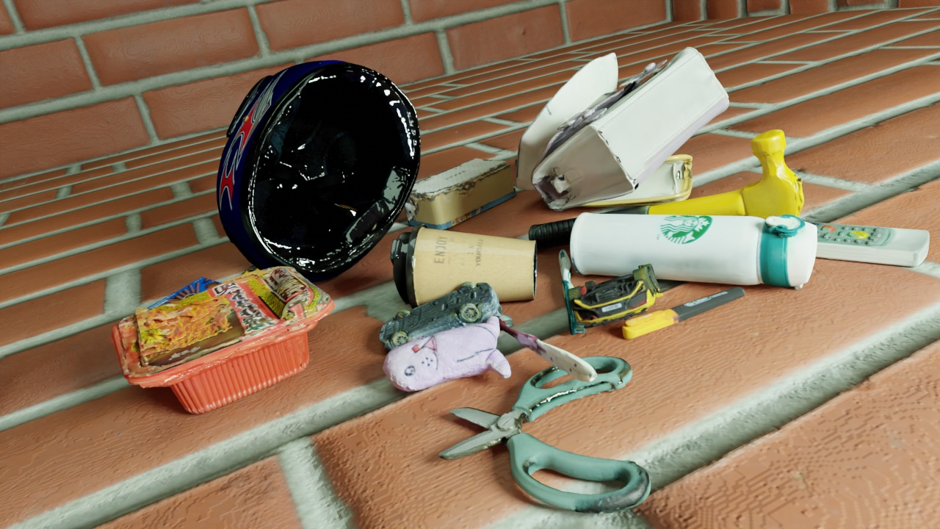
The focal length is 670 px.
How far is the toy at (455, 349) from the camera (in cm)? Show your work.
Edges: (383, 370), (497, 344)
Physical size parallel to the image plane ≈ 10.0 cm
Size in the image = sqrt((497 - 383)^2 + (370 - 344)^2) = 117 px
Depth = focal length * physical size / size in the image = 670 * 10.0 / 117 = 57.3 cm
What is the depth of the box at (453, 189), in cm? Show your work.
Edges: (406, 216), (512, 174)
Physical size parallel to the image plane ≈ 17.2 cm
Size in the image = sqrt((512 - 406)^2 + (216 - 174)^2) = 114 px
Depth = focal length * physical size / size in the image = 670 * 17.2 / 114 = 101.1 cm
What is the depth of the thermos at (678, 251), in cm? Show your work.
Edges: (569, 240), (816, 252)
Physical size parallel to the image plane ≈ 24.1 cm
Size in the image = sqrt((816 - 569)^2 + (252 - 240)^2) = 247 px
Depth = focal length * physical size / size in the image = 670 * 24.1 / 247 = 65.4 cm
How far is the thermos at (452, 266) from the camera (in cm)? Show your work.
Edges: (392, 266), (536, 266)
Physical size parallel to the image plane ≈ 14.9 cm
Size in the image = 536 - 392 = 144 px
Depth = focal length * physical size / size in the image = 670 * 14.9 / 144 = 69.3 cm
